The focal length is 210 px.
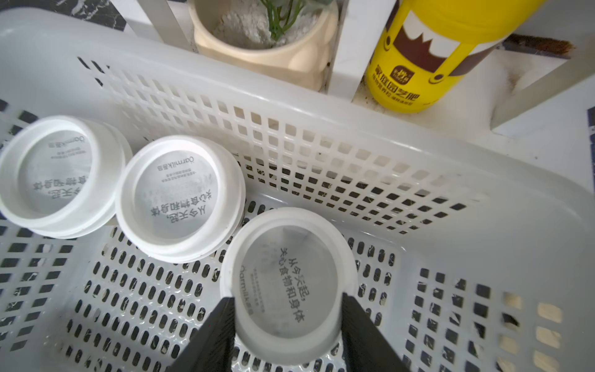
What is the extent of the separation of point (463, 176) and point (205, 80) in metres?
0.139

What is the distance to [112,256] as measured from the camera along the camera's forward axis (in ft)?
0.631

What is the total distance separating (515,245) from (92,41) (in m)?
0.252

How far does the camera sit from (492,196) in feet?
0.345

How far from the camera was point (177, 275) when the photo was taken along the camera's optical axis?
0.185 metres

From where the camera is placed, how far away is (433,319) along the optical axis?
0.146m

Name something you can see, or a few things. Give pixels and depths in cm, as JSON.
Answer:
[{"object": "white slotted basket", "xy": [321, 106], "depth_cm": 10.4}, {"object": "yellow bottle", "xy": [428, 55], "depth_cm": 13.4}]

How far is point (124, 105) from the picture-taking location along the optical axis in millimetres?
154

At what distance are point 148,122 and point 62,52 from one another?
55 mm

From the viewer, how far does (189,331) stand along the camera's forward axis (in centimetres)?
17.6

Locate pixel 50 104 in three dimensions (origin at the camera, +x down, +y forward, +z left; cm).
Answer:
(-5.4, 14.4, 16.4)

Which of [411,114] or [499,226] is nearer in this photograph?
[499,226]

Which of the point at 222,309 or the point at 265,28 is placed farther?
the point at 265,28

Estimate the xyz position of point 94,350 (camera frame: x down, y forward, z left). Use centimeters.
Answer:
(12.6, 17.4, 16.2)

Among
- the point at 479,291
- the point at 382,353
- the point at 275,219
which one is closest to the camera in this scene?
the point at 382,353

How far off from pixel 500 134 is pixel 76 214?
32.7 cm

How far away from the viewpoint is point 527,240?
0.107 meters

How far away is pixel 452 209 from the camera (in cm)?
12.6
